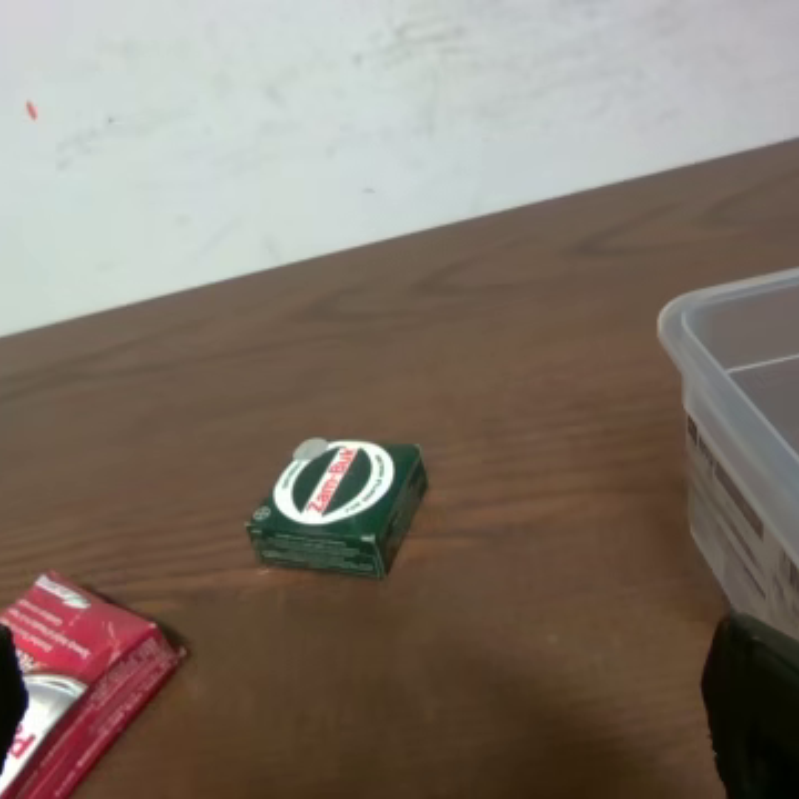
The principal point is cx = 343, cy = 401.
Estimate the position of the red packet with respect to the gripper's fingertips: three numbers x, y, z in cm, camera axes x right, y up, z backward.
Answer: (-9.0, -6.3, -17.4)
